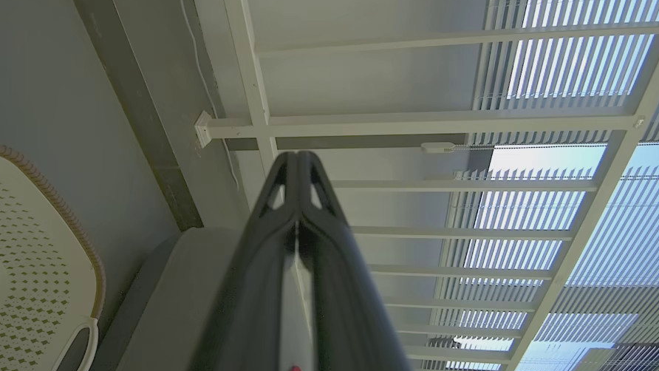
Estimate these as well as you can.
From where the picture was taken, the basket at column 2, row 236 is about 40.1 centimeters away.
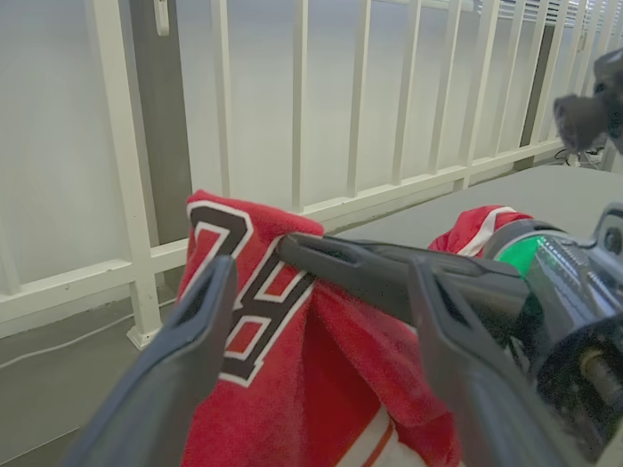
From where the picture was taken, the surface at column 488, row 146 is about 180.7 centimeters away.
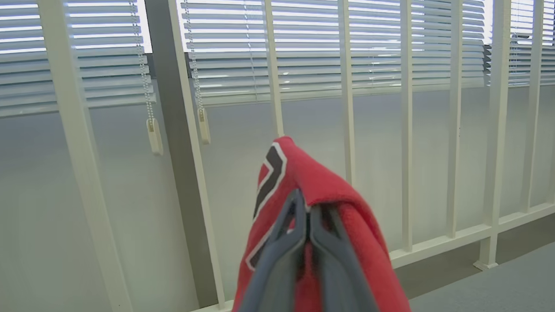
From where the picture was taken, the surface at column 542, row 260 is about 48.8 centimeters away.
